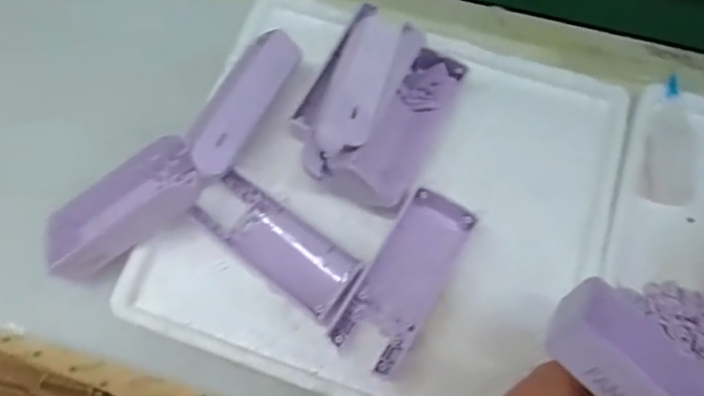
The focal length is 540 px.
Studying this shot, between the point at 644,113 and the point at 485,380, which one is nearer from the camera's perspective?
the point at 485,380

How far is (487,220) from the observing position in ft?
1.119

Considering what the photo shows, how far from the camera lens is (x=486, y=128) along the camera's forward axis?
35.8cm

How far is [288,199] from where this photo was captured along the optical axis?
1.155 ft

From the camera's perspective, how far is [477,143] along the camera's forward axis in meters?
0.355

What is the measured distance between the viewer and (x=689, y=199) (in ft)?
1.114

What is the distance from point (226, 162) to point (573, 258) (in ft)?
0.724

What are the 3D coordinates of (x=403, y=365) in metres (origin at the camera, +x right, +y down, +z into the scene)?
(0.030, 0.098, 0.312)

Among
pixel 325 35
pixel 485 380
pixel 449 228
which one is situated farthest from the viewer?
pixel 325 35

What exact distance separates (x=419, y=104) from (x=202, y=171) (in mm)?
145

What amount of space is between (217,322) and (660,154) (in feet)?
0.976

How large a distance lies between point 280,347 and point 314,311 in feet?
0.125

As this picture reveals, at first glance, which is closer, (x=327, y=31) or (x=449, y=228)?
(x=449, y=228)

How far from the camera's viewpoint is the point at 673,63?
0.390m

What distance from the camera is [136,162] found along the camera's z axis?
0.337 meters

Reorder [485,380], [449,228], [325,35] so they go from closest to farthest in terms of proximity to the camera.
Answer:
[485,380] < [449,228] < [325,35]

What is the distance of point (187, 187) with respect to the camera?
310 mm

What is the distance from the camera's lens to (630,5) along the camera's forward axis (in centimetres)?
44.3

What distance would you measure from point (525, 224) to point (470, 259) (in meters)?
0.045

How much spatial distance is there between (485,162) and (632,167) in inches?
3.61

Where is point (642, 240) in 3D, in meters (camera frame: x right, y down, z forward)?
(0.181, 0.026, 0.334)

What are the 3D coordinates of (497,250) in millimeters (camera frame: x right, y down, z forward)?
(91, 33, 335)
